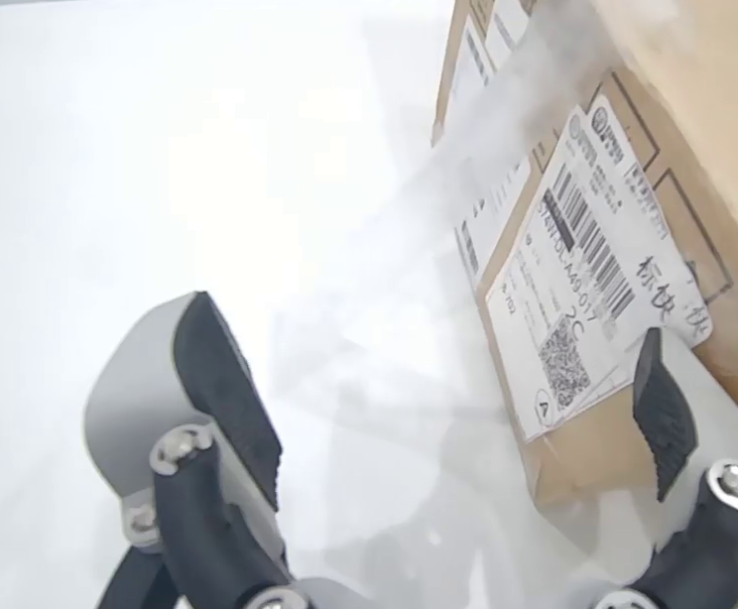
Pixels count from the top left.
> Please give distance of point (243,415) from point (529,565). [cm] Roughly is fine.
roughly 16 centimeters
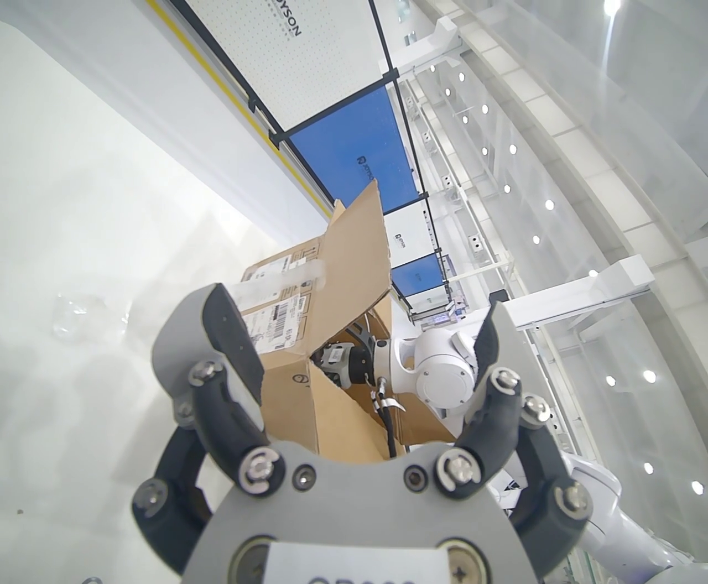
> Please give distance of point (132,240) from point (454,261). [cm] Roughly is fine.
roughly 650 centimeters
